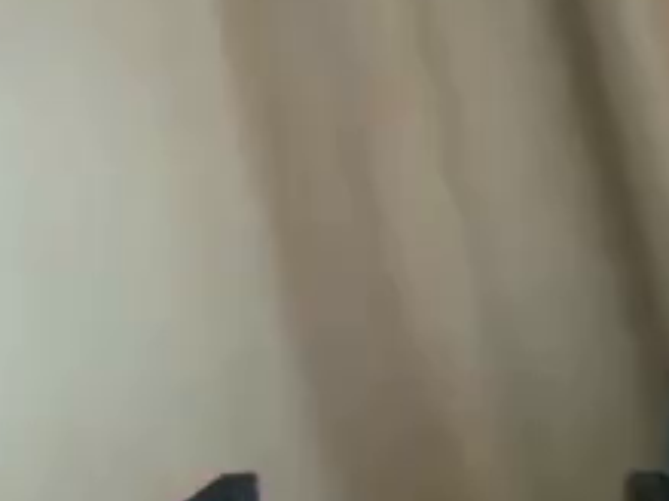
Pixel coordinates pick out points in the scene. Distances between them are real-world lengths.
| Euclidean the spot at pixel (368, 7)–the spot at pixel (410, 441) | 4 in |
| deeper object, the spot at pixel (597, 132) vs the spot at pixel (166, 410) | the spot at pixel (597, 132) |
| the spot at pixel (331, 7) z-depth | 10 in |
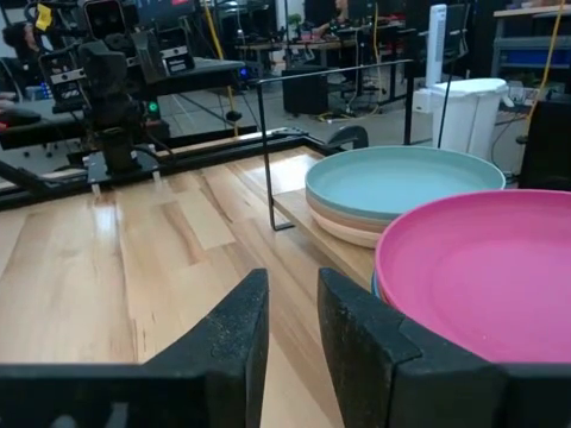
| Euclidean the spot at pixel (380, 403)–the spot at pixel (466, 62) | 189 in |
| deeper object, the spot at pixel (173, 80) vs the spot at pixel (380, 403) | the spot at pixel (173, 80) |
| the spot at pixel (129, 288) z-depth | 16 in |
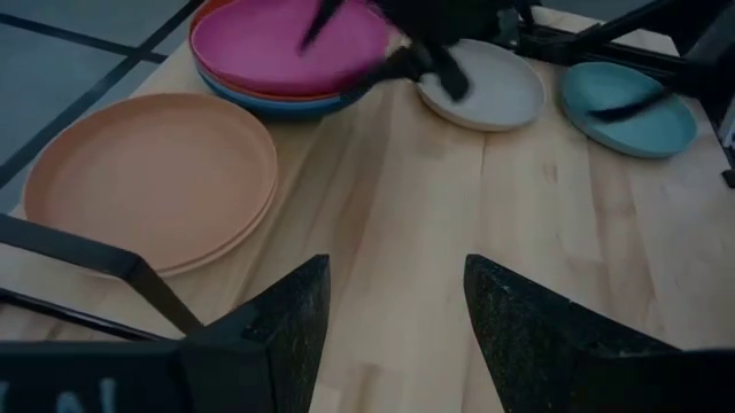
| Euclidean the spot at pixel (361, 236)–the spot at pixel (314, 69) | 7 in |
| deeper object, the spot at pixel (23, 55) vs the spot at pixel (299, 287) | the spot at pixel (23, 55) |
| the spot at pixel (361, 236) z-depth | 14 in |
